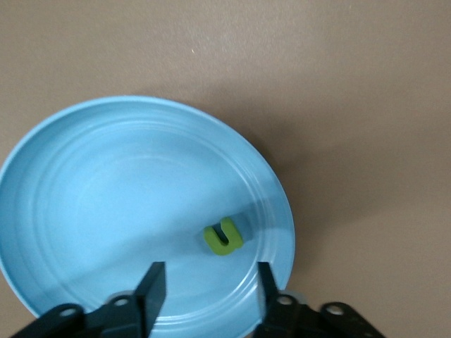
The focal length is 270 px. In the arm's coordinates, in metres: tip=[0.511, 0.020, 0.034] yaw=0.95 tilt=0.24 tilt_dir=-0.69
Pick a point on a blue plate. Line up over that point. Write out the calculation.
Blue plate: pixel (106, 191)
Going straight down, the gripper lands at: (213, 247)
Gap right in the image ≈ -0.075 m
Gap up in the image ≈ 0.039 m
Image right, in the arm's axes = (cos(yaw), sin(yaw)) = (cos(0.95), sin(0.95)) = (0.582, 0.813)
Image up, in the arm's axes = (-sin(yaw), cos(yaw)) = (-0.813, 0.582)
Move = gap right × image right + gap up × image up = -0.075 × (0.582, 0.813) + 0.039 × (-0.813, 0.582) = (-0.075, -0.038) m
Target = tip + move = (0.511, 0.020) + (-0.075, -0.038) = (0.436, -0.018) m
Distance to move = √((-0.075)² + (-0.038)²) = 0.084 m
Lined up before the move (within 0.02 m)? 0.084 ≥ 0.02, so no
